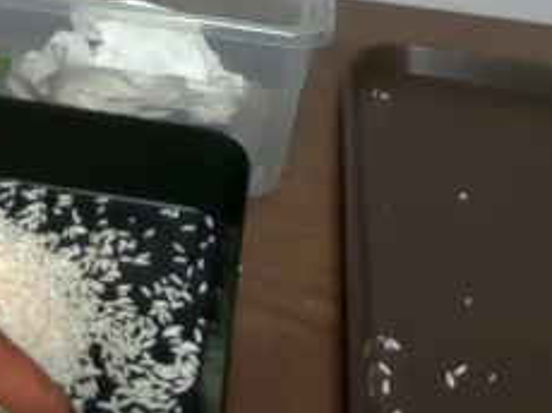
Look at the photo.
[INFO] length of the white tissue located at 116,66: 9.6cm
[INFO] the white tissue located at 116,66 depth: 35.1cm
